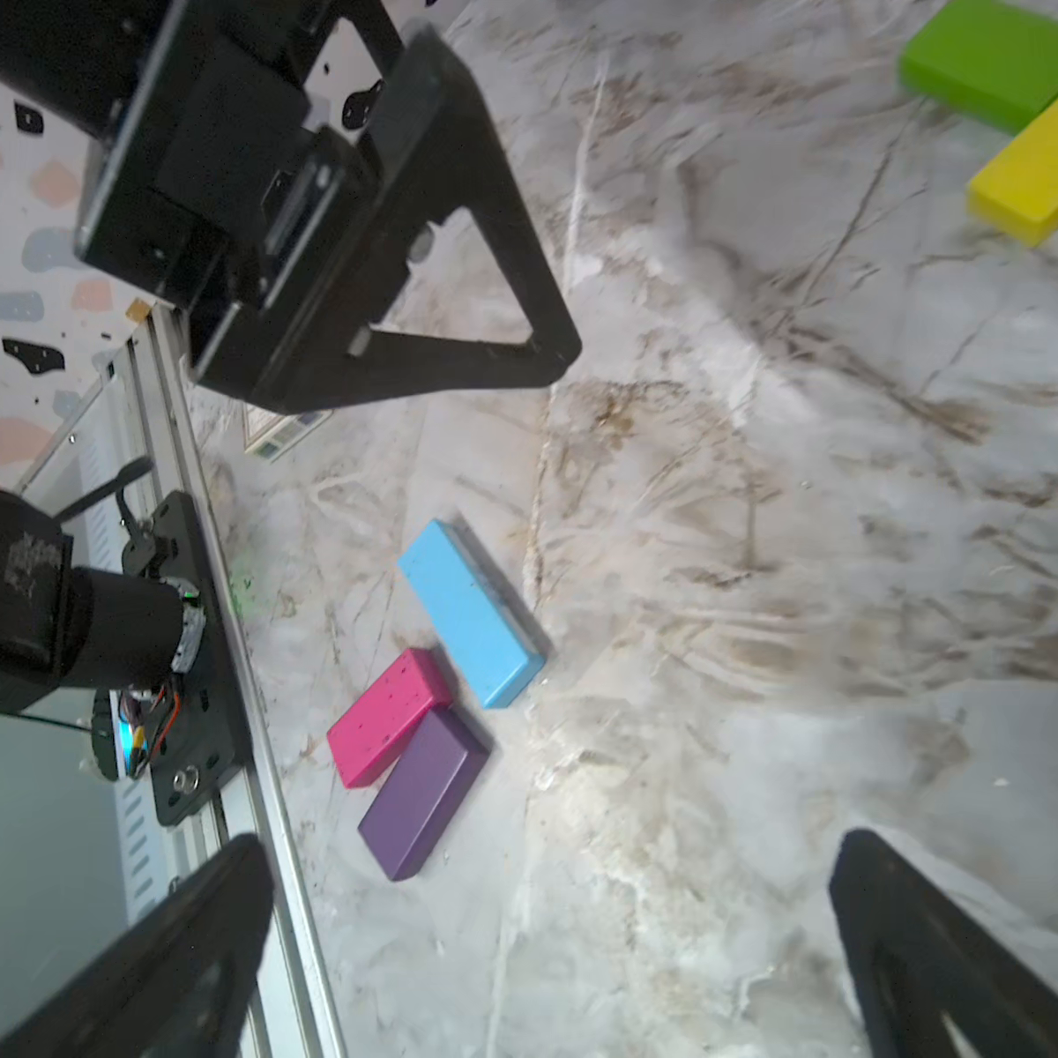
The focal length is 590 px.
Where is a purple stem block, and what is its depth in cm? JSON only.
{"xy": [441, 762], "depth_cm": 24.7}
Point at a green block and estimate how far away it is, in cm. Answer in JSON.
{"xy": [994, 60], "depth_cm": 21.3}
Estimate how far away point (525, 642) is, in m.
0.25
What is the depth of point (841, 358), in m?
0.23
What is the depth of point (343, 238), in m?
0.10
